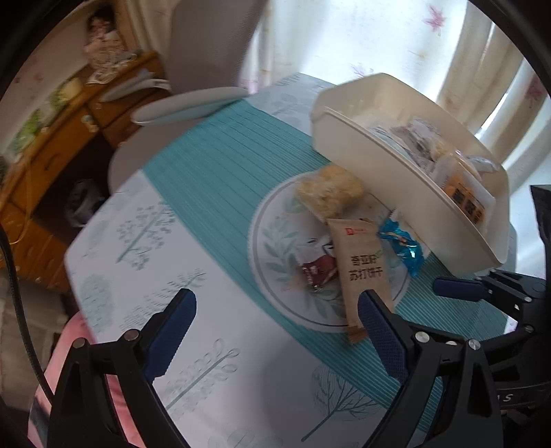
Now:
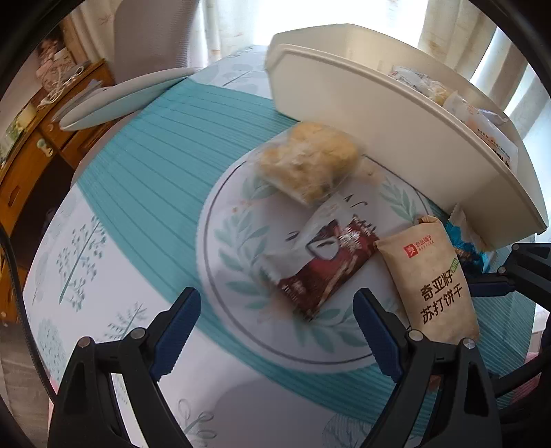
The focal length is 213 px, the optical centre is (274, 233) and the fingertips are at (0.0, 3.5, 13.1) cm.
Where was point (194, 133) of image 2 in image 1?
[250, 154]
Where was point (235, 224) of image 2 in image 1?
[276, 227]
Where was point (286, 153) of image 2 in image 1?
[316, 187]
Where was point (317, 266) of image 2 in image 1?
[326, 260]
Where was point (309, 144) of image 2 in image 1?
[332, 183]
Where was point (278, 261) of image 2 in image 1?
[302, 252]
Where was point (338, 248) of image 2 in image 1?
[339, 251]
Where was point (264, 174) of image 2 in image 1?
[300, 198]
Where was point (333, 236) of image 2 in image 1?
[338, 244]
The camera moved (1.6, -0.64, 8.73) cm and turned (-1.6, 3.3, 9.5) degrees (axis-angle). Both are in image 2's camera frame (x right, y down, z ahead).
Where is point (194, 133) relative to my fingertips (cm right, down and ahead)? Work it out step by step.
In image 1: (250, 154)
Lens distortion: too large to triangulate
Estimated depth ≈ 20.1 cm
Right of the camera ≈ -8.7 cm
Down from the camera ≈ -10.9 cm
From the fingertips = (right, down, depth) − fingertips = (-8.7, -10.9, 20.1) − (0.0, 3.5, 13.1) = (-8.7, -14.4, 7.0) cm
Between the fingers? no
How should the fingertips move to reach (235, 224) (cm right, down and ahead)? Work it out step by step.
In image 1: (276, 227)
Lens distortion: small
Without the rotation = (276, 227) rotated by (1.6, -3.3, -9.5) degrees = (262, 222)
Disparity in x = 262 − 235 = 27 px
Pixels from centre = 262 − 274 = -12 px
Depth = (focal length × move right − pixels from centre × move ahead) / disparity = (213 × 1.6 − (-12) × 8.73) / 27 = (340.8 − (-104.76)) / 27 = 445.56 / 27 = 16.5 cm
Right of the camera = (x − centre x) × depth / focal length = (235 − 274) × 16.5 / 213 = -3.0 cm
Down from the camera = (y − centre y) × depth / focal length = (224 − 233) × 16.5 / 213 = -0.7 cm
From the fingertips = (right, down, depth) − fingertips = (-3.0, -0.7, 16.5) − (0.0, 3.5, 13.1) = (-3.0, -4.2, 3.4) cm
Between the fingers? no
